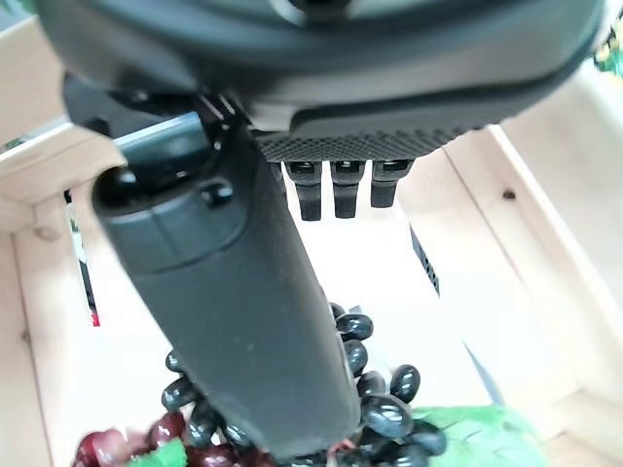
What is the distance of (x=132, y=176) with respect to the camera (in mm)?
54

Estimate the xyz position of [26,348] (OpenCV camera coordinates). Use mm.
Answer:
(-222, 84, 226)

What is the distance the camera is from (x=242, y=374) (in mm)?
73

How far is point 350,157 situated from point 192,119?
0.048 metres

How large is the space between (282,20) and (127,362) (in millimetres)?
247

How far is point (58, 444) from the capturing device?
20.5 cm

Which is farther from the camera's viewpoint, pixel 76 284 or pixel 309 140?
pixel 76 284

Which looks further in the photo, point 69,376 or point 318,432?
point 69,376

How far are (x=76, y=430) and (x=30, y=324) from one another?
9.4 centimetres

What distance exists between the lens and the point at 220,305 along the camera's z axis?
0.202 ft

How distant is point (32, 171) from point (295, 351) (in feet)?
0.867

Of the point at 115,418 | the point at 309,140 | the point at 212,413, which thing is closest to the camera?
the point at 309,140

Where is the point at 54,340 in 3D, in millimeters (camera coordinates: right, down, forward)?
(-201, 77, 228)

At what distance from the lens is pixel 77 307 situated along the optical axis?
0.759ft

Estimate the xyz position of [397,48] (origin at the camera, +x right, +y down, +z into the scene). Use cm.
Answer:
(1.3, -2.8, 4.3)

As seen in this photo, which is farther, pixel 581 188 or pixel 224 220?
pixel 581 188

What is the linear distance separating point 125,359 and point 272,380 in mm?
193

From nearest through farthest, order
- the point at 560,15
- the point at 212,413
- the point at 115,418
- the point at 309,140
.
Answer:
the point at 560,15 → the point at 309,140 → the point at 212,413 → the point at 115,418

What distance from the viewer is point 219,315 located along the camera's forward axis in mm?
63

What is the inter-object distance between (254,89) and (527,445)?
0.636 ft

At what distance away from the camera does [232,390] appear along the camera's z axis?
0.244ft

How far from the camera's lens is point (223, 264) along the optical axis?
0.057 metres

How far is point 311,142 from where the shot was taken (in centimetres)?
7.5
